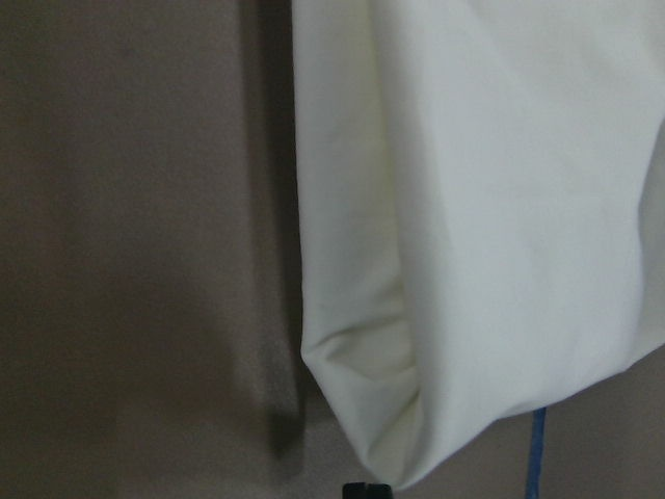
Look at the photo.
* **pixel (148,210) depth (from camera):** 0.143 m
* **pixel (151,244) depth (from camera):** 0.144 m
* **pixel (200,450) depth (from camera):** 0.158 m
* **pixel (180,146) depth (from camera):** 0.145 m
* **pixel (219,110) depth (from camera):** 0.150 m
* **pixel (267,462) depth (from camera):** 0.171 m
